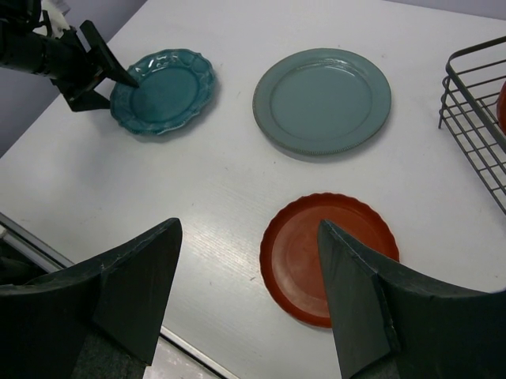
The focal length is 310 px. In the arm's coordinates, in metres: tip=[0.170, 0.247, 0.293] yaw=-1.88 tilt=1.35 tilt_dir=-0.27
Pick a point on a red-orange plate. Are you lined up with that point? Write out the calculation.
Red-orange plate: pixel (290, 268)
Going straight down, the gripper lands at: (301, 300)
Gap right in the image ≈ -0.012 m
Gap up in the image ≈ 0.041 m
Image right, in the arm's axes = (cos(yaw), sin(yaw)) = (cos(-1.88), sin(-1.88)) = (-0.304, -0.953)
Image up, in the arm's axes = (-sin(yaw), cos(yaw)) = (0.953, -0.304)
Move = gap right × image right + gap up × image up = -0.012 × (-0.304, -0.953) + 0.041 × (0.953, -0.304) = (0.043, -0.001) m
Target = tip + move = (0.170, 0.247) + (0.043, -0.001) = (0.213, 0.246) m
Distance to move = √(0.043² + (-0.001)²) = 0.043 m
Lined up (within 0.02 m)? 0.043 ≥ 0.02, so no
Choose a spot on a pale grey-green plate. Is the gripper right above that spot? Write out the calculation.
Pale grey-green plate: pixel (322, 100)
Going straight down, the gripper lands at: (301, 300)
Gap right in the image ≈ 0.053 m
Gap up in the image ≈ 0.311 m
Image right, in the arm's axes = (cos(yaw), sin(yaw)) = (cos(-1.88), sin(-1.88)) = (-0.304, -0.953)
Image up, in the arm's axes = (-sin(yaw), cos(yaw)) = (0.953, -0.304)
Move = gap right × image right + gap up × image up = 0.053 × (-0.304, -0.953) + 0.311 × (0.953, -0.304) = (0.280, -0.145) m
Target = tip + move = (0.170, 0.247) + (0.280, -0.145) = (0.450, 0.102) m
Distance to move = √(0.280² + (-0.145)²) = 0.315 m
Lined up (within 0.02 m)? 0.315 ≥ 0.02, so no
